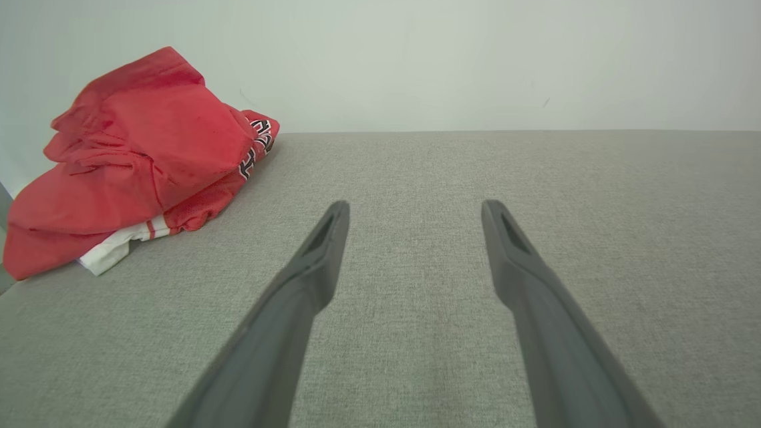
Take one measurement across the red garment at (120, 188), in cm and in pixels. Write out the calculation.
Real size ≈ 21.4 cm
Endpoints: (66, 262), (202, 78)
Size in pixels = √((202 − 66)² + (262 − 78)²) = 229 px
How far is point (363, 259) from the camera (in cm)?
25.8
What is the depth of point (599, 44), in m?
0.599
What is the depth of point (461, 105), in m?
0.661
